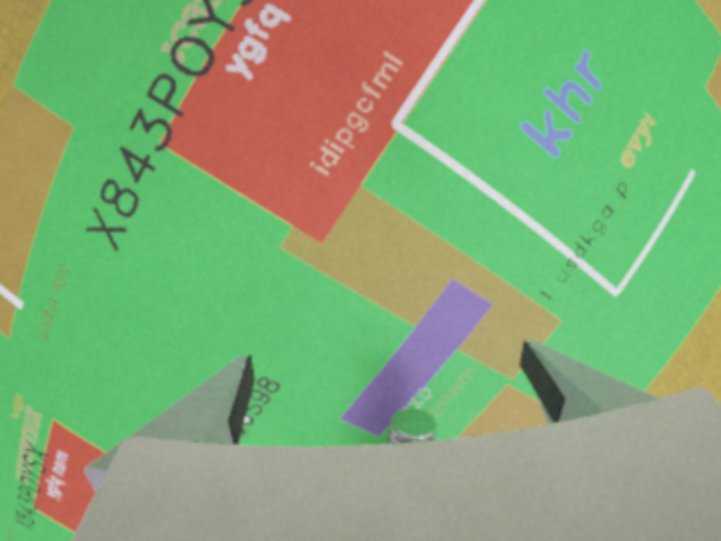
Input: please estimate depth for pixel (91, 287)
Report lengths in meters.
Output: 0.129 meters.
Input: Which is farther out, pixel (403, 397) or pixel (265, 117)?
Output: Pixel (403, 397).
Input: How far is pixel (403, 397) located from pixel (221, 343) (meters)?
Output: 0.067 meters.
